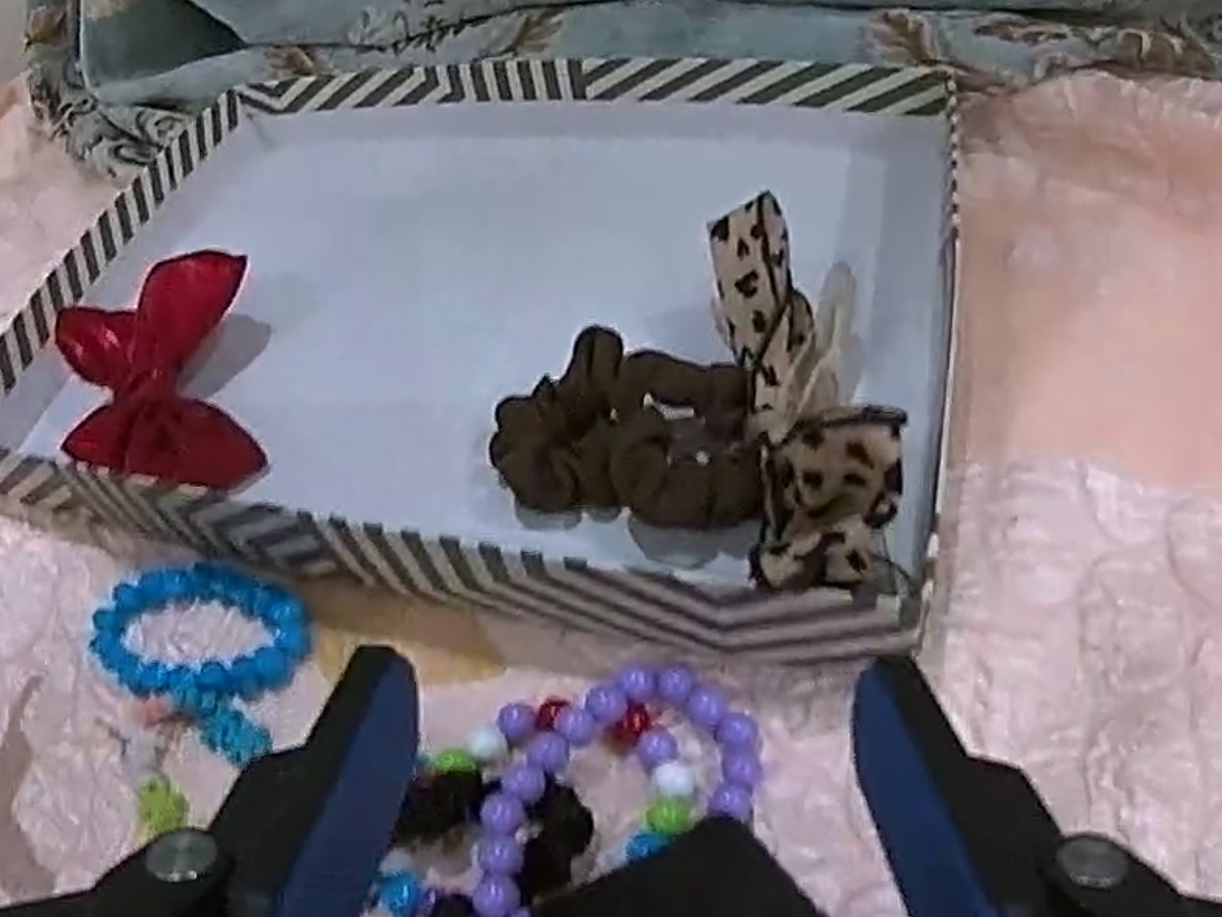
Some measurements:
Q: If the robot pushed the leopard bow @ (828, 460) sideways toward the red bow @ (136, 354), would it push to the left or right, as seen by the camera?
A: Left.
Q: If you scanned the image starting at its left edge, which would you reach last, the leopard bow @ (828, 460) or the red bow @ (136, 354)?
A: The leopard bow.
